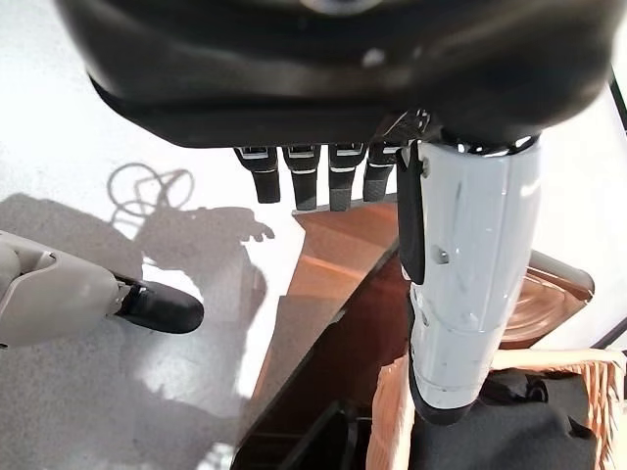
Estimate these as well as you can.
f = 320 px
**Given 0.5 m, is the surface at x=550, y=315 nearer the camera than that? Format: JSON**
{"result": true}

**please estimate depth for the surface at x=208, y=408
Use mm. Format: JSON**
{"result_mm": 490}

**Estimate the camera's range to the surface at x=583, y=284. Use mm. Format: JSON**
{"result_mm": 324}

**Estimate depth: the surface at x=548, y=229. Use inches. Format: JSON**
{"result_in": 40.3}

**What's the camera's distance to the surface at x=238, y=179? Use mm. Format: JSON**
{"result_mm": 562}

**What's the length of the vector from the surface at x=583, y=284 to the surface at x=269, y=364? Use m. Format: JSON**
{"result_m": 0.453}

